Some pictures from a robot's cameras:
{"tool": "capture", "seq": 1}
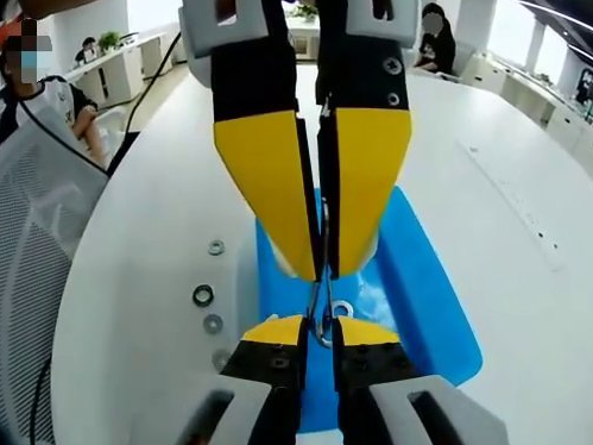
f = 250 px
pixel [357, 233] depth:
2.6 inches
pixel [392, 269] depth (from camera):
8.0 inches
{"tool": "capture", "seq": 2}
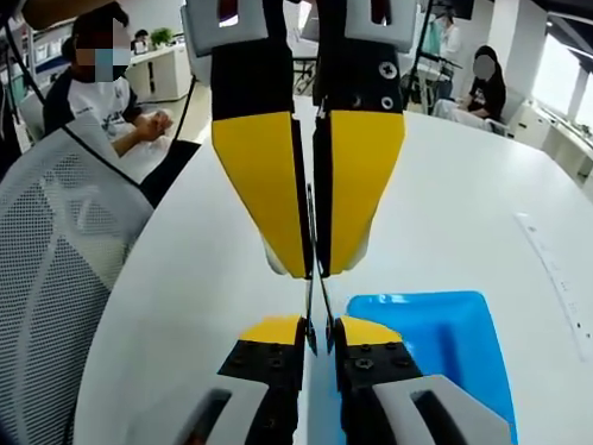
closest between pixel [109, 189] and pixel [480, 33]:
Pixel [109, 189]
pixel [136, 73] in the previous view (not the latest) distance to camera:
95.0 inches
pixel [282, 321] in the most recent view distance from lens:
3.9 inches
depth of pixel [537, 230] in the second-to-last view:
9.0 inches
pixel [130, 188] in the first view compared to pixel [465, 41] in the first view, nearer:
Pixel [130, 188] in the first view
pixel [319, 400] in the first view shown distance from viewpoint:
5.4 inches
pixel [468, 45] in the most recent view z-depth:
101.4 inches
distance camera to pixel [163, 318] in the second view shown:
7.8 inches
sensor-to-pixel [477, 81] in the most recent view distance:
57.5 inches
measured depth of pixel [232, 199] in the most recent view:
12.6 inches
